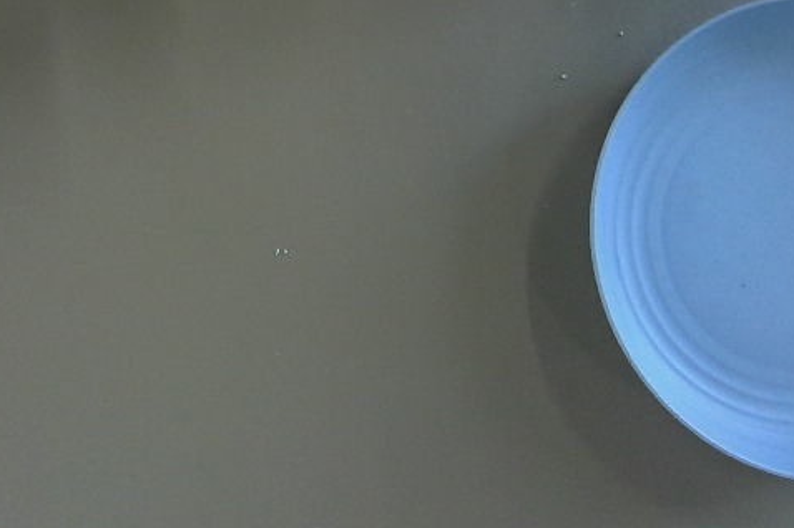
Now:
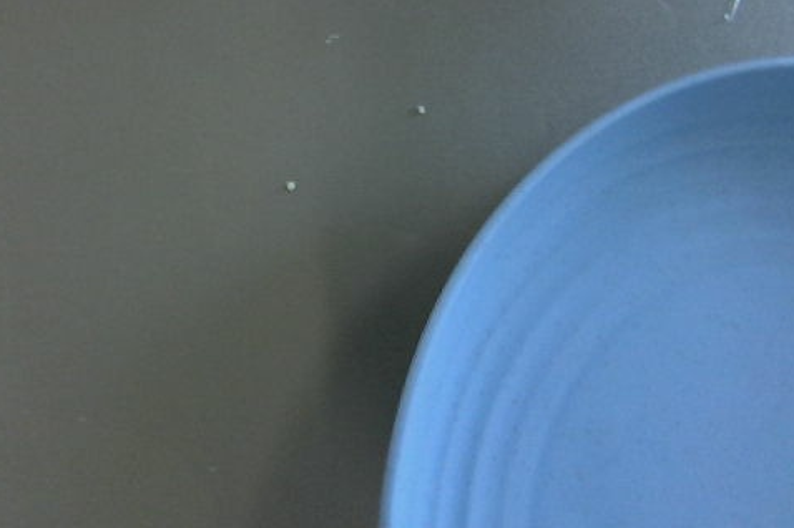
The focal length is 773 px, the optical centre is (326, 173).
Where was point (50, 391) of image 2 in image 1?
[467, 177]
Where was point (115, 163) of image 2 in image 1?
[480, 74]
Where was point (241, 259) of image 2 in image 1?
[543, 113]
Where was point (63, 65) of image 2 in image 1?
[451, 31]
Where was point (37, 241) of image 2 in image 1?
[451, 112]
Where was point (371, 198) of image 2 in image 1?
[601, 79]
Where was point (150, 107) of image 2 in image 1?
[492, 46]
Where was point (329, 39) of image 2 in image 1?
[572, 4]
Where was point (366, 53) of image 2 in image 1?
[590, 9]
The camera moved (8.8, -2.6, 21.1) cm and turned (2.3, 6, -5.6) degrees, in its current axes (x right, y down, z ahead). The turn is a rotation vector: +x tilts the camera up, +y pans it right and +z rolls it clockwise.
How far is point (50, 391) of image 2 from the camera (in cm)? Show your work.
In image 1: (467, 177)
Lens distortion: small
Without the rotation = (467, 177) rotated by (-2.3, -6, 5.6) degrees = (382, 217)
Parallax in x = 382 - 50 = 332 px
Pixels from centre = 382 - 326 = 56 px
Depth = (focal length · move right - pixels from centre · move ahead) / parallax = (773 · 8.8 - 56 · 21.1) / 332 = (6802.4 - 1181.6) / 332 = 5620.8 / 332 = 16.9 cm
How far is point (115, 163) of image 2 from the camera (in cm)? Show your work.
In image 1: (480, 74)
Lens distortion: small
Without the rotation = (480, 74) rotated by (-2.3, -6, 5.6) degrees = (404, 118)
Parallax in x = 404 - 115 = 289 px
Pixels from centre = 404 - 326 = 78 px
Depth = (focal length · move right - pixels from centre · move ahead) / parallax = (773 · 8.8 - 78 · 21.1) / 289 = (6802.4 - 1645.8) / 289 = 5156.6 / 289 = 17.8 cm
